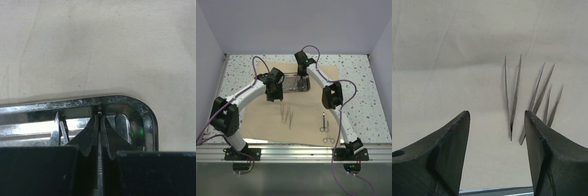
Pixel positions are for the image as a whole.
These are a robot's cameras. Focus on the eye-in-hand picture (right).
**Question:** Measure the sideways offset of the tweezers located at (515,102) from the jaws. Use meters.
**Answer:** right 0.019

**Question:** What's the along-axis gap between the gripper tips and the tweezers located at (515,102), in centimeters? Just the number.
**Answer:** 6.3

